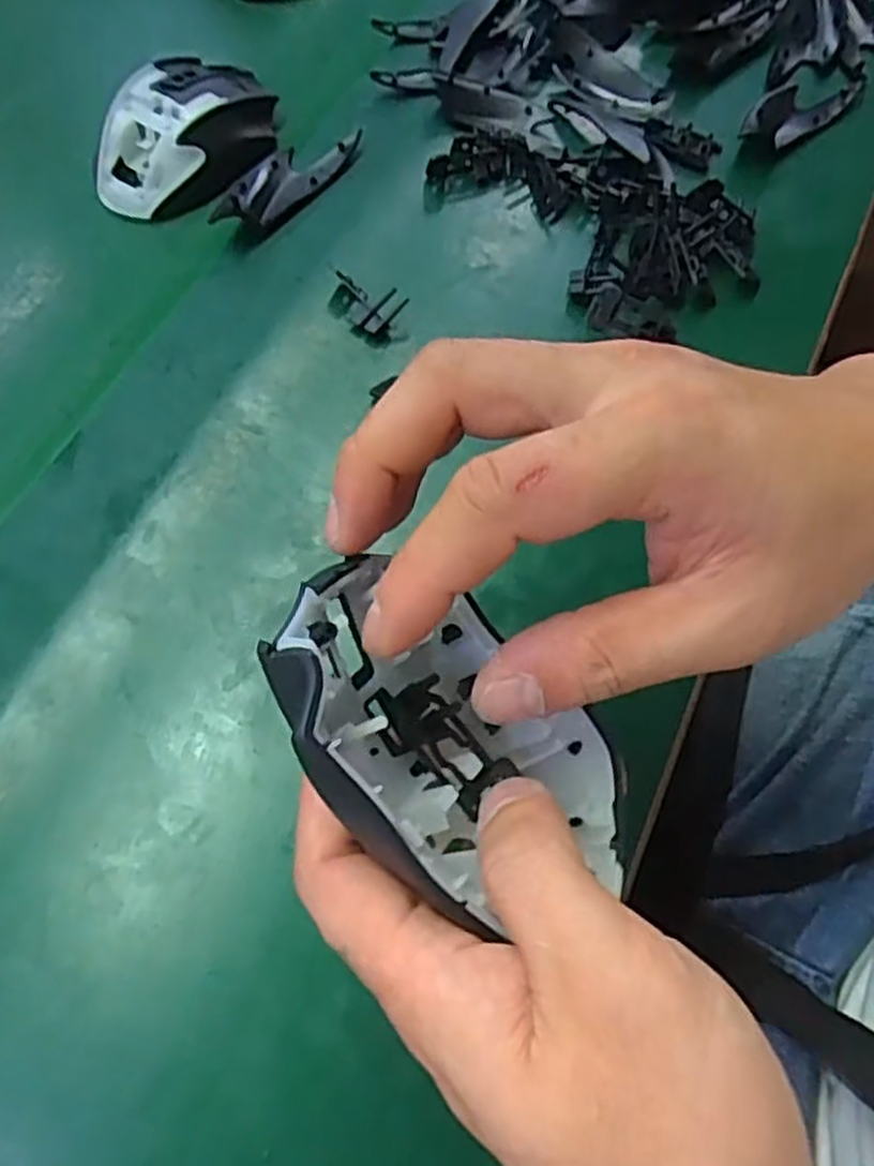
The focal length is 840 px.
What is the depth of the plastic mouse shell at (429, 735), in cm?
22.1
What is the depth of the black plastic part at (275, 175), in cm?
44.6
